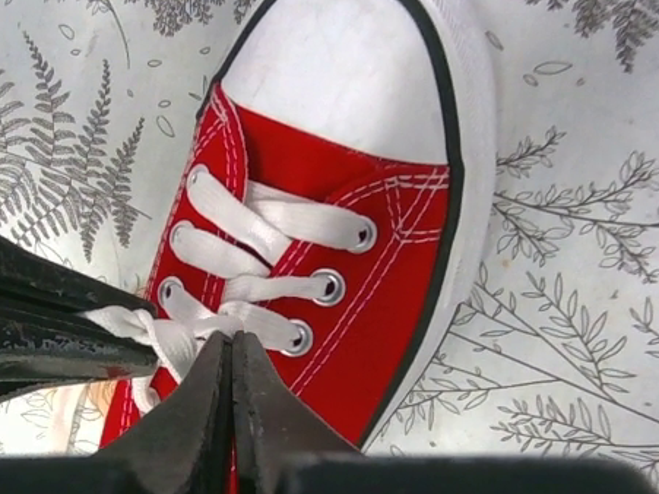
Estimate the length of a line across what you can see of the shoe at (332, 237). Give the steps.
Real span ≈ 8.4 cm
Endpoints: (189, 161), (458, 303)
Span in the image = √((458 − 189)² + (303 − 161)²) = 304 px
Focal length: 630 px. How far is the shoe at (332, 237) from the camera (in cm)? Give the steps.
Depth = focal length × real span ÷ span in the image = 630 × 8.4 ÷ 304 = 17.4 cm
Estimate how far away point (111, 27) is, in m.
0.239
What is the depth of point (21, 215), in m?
0.268
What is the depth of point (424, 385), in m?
0.201
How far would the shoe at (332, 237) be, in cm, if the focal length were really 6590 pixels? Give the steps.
Depth = focal length × real span ÷ span in the image = 6590 × 8.4 ÷ 304 = 182.1 cm
